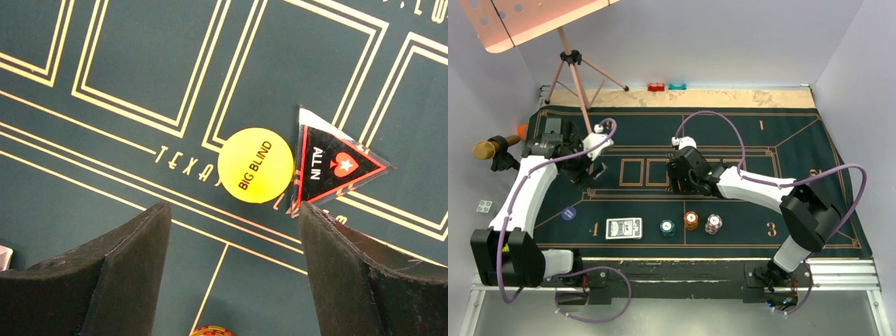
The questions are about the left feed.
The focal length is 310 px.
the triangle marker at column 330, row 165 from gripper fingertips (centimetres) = 7.7
